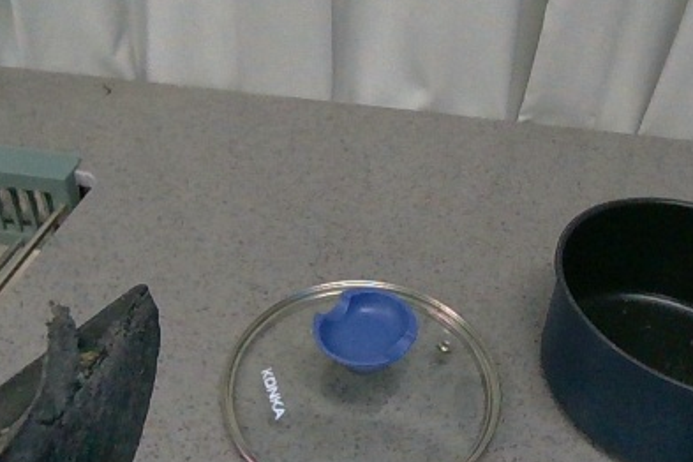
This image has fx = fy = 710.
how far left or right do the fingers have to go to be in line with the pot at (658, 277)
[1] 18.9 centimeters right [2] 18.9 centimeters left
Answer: 1
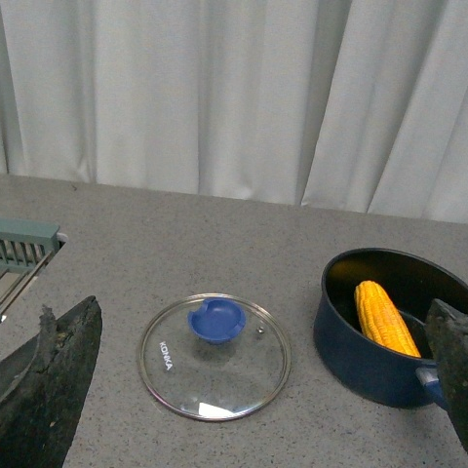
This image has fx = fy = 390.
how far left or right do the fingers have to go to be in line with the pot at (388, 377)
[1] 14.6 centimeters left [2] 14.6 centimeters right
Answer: 2
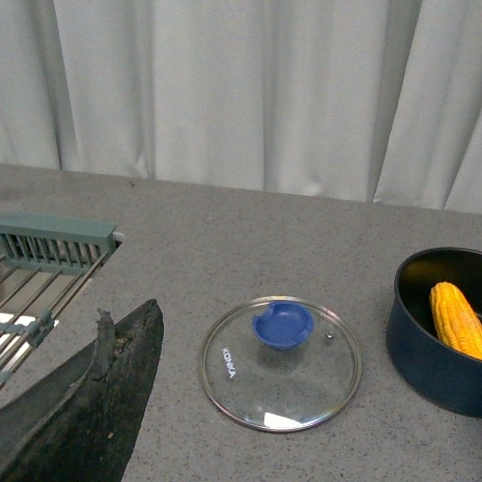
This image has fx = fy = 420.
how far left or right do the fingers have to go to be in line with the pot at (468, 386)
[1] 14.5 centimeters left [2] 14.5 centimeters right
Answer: 2
